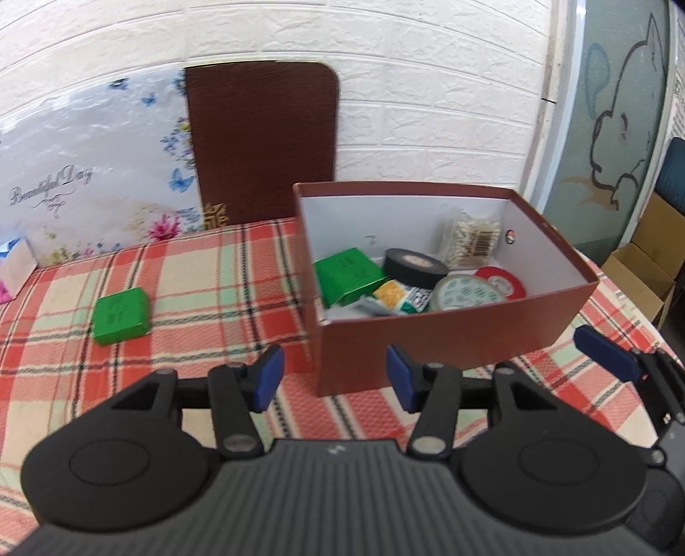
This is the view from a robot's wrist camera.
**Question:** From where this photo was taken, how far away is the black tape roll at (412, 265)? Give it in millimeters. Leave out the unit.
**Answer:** 336

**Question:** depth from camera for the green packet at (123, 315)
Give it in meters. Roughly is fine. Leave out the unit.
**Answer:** 0.28

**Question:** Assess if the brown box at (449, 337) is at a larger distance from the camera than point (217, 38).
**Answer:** No

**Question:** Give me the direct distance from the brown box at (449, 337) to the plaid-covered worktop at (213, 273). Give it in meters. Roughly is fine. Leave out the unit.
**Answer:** 0.28

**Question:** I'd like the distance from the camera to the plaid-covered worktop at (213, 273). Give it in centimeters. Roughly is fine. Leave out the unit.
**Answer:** 37

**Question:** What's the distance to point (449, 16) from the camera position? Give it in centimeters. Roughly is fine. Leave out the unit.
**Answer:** 37

